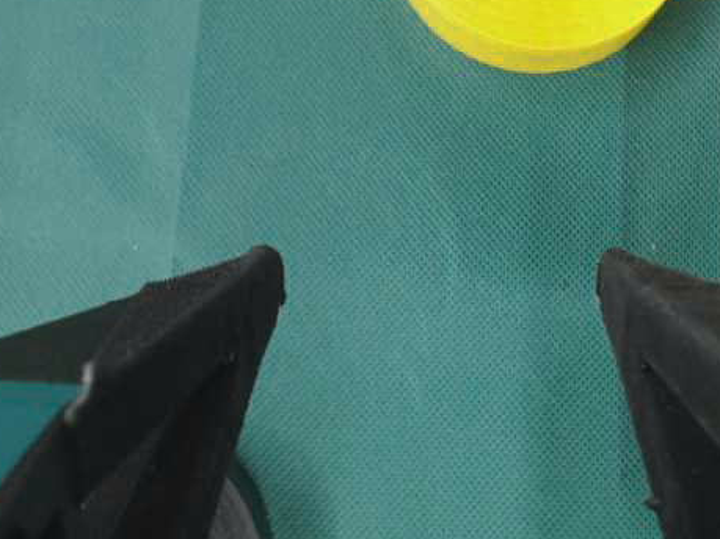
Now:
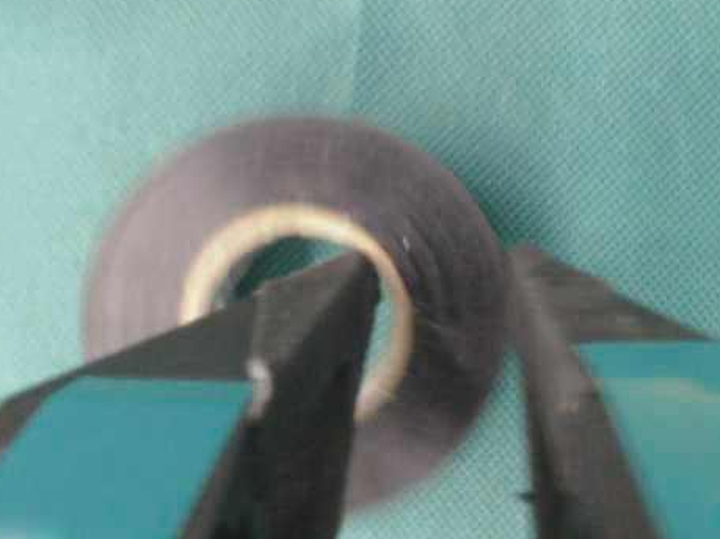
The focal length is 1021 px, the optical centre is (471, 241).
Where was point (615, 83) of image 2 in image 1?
[362, 355]
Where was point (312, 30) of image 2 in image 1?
hidden
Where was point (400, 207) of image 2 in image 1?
hidden
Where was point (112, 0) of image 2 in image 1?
out of view
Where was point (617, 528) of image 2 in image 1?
on the gripper
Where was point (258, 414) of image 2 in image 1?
on the gripper
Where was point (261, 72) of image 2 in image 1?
hidden
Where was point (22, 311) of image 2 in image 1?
out of view
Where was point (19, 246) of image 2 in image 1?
out of view
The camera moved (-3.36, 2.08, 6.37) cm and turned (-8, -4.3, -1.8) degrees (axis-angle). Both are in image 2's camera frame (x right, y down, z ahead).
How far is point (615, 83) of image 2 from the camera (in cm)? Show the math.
Match in image 1: (362, 355)
Lens distortion: small
With the camera's turn undone = (362, 355) rotated by (8, 4.3, 1.8) degrees = (438, 209)
Parallax in x = 438 - 615 = -177 px
Pixels from centre = 438 - 471 = -33 px
Depth = (focal length * move right - pixels from centre * move ahead) / parallax = (1021 * (-3.36) - (-33) * 6.37) / (-177) = (-3430.56 - (-210.21)) / (-177) = -3220.35 / (-177) = 18.2 cm
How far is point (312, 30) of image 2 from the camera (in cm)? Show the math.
Match in image 1: hidden, so can't triangulate
Depth: about 18.5 cm
